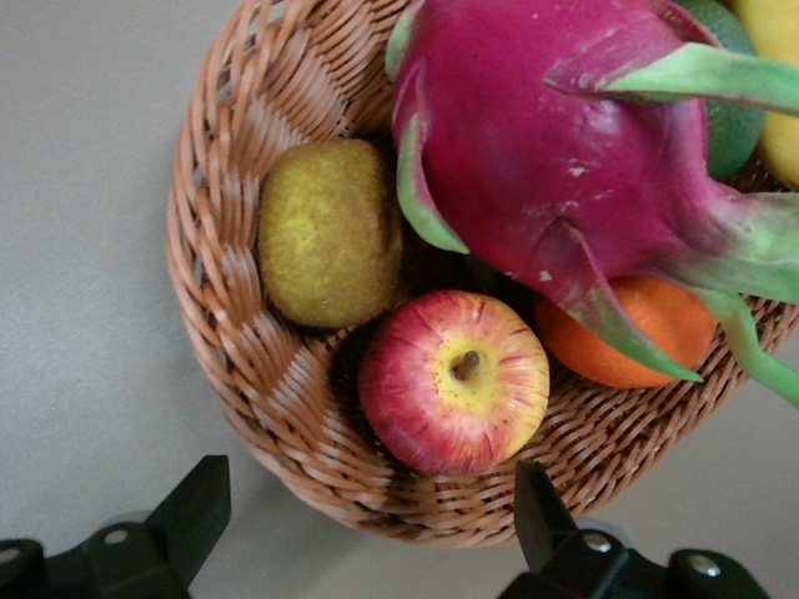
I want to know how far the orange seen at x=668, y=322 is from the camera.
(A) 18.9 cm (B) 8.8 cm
(A) 18.9 cm
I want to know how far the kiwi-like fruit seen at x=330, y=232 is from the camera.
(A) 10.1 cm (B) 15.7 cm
(B) 15.7 cm
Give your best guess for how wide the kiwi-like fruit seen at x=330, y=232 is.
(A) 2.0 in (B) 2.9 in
(A) 2.0 in
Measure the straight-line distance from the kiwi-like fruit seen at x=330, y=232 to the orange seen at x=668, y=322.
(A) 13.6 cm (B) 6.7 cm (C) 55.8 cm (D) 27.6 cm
(A) 13.6 cm
